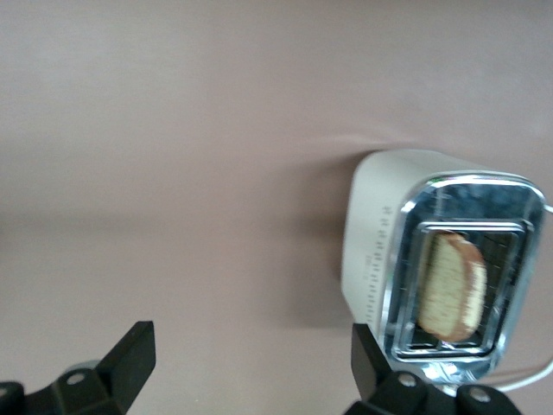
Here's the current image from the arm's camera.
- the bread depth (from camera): 0.319 meters
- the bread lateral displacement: 0.177 meters right
